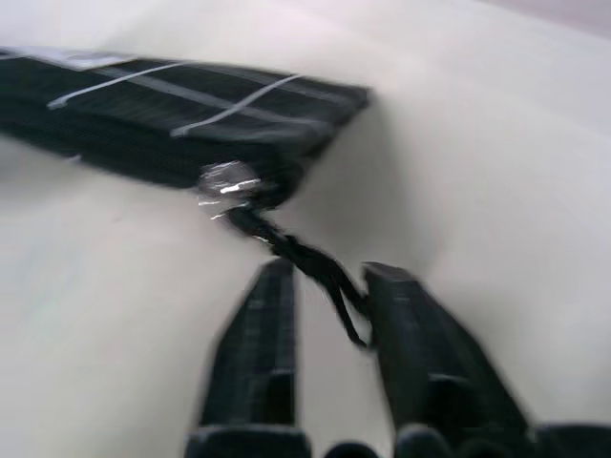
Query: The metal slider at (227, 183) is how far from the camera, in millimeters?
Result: In this image, the depth of the metal slider at (227, 183) is roughly 108 mm.
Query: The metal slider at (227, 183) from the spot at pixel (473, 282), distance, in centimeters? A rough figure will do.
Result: Measured in 3D, the distance from the metal slider at (227, 183) to the spot at pixel (473, 282) is 10 cm.
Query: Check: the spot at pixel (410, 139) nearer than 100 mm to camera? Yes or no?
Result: No
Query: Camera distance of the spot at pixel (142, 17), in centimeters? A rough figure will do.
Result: From the viewpoint of this photo, the spot at pixel (142, 17) is 28 cm away.
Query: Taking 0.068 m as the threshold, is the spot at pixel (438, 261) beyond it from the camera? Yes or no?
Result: Yes
